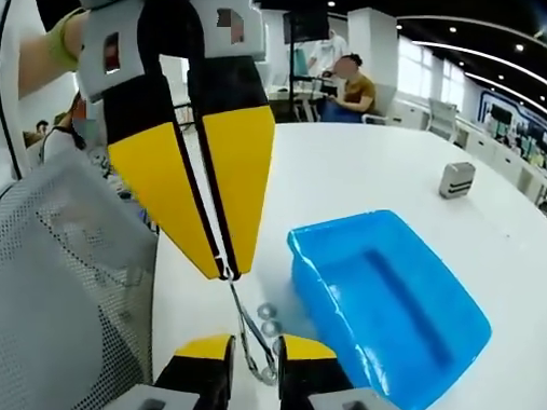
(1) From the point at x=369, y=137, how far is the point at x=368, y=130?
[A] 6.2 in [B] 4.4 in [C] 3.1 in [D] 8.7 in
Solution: B
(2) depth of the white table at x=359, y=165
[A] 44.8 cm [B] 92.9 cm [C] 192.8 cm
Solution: A
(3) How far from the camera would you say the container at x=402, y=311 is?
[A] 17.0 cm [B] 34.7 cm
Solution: A
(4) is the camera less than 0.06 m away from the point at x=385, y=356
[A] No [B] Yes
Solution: A
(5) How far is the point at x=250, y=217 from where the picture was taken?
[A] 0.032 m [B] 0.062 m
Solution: B
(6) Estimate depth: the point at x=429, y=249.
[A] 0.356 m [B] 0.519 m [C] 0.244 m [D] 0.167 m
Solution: D
